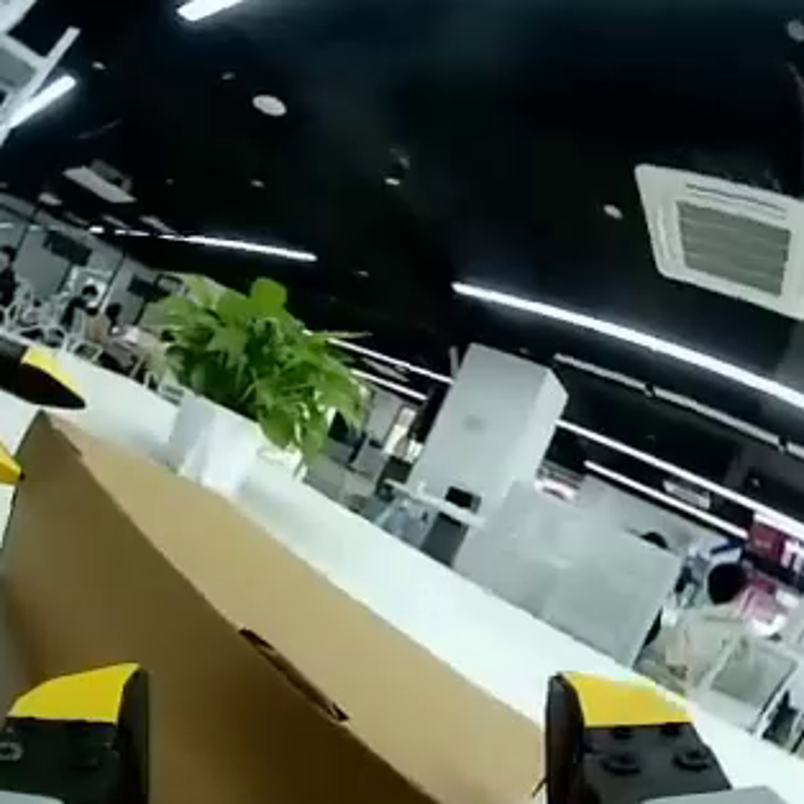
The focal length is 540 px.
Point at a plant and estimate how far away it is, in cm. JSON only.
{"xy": [239, 349], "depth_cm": 76.7}
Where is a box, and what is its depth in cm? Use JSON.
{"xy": [334, 782], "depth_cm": 10.8}
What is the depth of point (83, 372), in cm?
144.7
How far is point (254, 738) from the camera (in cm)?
12.6
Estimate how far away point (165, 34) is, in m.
2.588
